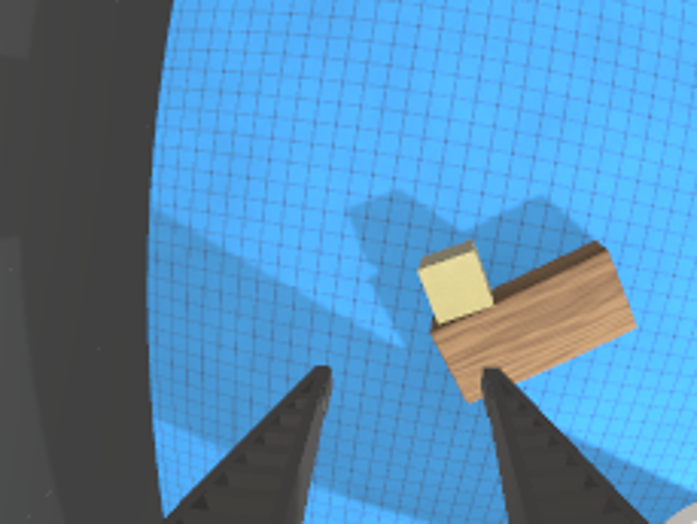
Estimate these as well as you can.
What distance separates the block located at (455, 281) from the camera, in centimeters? roughly 24.1 centimeters
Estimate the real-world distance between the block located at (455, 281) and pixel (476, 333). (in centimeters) roughly 3.0 centimeters
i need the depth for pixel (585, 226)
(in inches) roughly 9.8 inches
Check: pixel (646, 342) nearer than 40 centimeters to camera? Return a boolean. true
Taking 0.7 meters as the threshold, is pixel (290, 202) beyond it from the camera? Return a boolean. false
